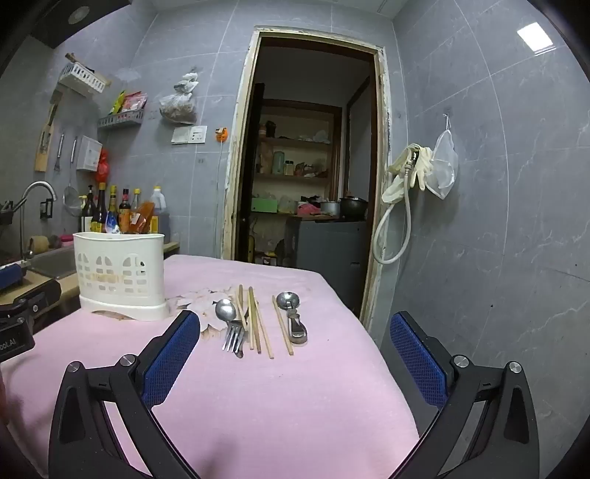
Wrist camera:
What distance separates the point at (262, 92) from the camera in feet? 5.4 ft
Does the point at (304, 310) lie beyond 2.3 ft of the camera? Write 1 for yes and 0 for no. 0
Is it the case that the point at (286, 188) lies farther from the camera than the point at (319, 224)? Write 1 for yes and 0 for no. 1
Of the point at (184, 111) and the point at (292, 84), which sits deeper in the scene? the point at (292, 84)
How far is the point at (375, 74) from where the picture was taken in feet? 3.1 ft
